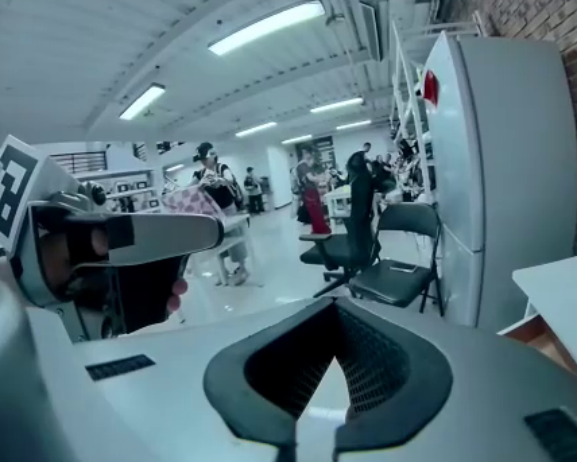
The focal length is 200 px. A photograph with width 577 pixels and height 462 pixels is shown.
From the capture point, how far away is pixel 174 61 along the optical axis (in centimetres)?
208.7

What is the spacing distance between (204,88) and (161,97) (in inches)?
31.22

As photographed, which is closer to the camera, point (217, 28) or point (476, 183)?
point (476, 183)

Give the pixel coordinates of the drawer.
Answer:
(546, 340)

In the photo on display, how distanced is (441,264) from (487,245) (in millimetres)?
573

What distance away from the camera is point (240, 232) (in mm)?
2255

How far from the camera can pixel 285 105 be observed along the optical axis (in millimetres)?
3781

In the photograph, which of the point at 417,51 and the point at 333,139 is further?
the point at 333,139

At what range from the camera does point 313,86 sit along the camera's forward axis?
10.760 feet

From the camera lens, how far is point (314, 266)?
2.35 metres

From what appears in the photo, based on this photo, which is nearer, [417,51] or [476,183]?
[476,183]

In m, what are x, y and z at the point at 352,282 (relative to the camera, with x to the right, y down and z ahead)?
(0.365, 0.311, 1.158)

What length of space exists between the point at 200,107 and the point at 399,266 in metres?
4.60

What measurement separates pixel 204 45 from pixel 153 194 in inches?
132.88

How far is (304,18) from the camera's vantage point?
1247mm

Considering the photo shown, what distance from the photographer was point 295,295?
1.92 m

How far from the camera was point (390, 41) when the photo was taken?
1655 millimetres

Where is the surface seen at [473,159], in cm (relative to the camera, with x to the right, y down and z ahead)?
(62.1, -22.7, 47.4)
